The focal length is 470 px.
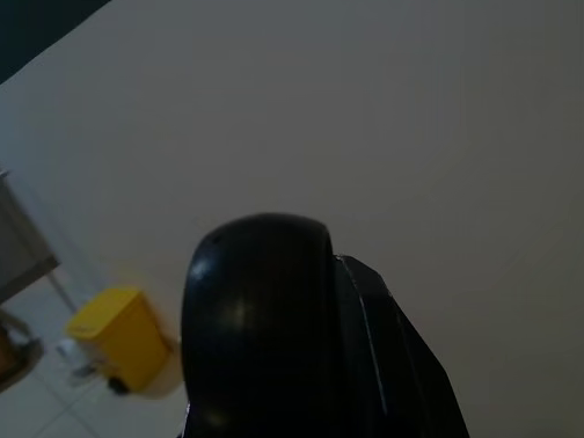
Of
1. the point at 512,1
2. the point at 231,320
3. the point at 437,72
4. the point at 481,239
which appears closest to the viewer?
the point at 231,320

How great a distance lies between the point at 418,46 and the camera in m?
0.353

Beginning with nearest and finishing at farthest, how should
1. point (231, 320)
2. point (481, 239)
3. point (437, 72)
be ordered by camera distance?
point (231, 320)
point (437, 72)
point (481, 239)

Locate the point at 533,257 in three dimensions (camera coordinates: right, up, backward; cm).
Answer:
(20.0, -3.2, -40.1)

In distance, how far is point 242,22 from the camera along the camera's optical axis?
1.464ft

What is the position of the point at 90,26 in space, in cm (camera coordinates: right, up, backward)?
(-28.9, 27.7, -64.1)

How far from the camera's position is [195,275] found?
0.080 metres

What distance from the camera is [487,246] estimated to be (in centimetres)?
42.3

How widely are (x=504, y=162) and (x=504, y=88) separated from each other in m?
0.060

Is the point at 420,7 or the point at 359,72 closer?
the point at 420,7

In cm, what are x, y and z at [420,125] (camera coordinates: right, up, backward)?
(10.6, 7.8, -39.2)

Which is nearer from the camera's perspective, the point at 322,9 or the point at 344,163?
the point at 322,9

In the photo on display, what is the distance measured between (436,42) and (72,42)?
599 mm

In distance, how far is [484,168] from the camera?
0.380 metres

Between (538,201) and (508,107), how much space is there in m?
0.080

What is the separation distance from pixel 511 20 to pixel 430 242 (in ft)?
0.713

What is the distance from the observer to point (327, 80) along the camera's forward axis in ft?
1.389

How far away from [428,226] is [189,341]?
1.318 ft

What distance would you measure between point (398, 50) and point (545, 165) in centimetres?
13.8

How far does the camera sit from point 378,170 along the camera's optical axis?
1.471 feet

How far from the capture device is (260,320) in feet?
0.233

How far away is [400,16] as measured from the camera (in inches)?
13.68

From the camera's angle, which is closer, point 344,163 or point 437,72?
point 437,72
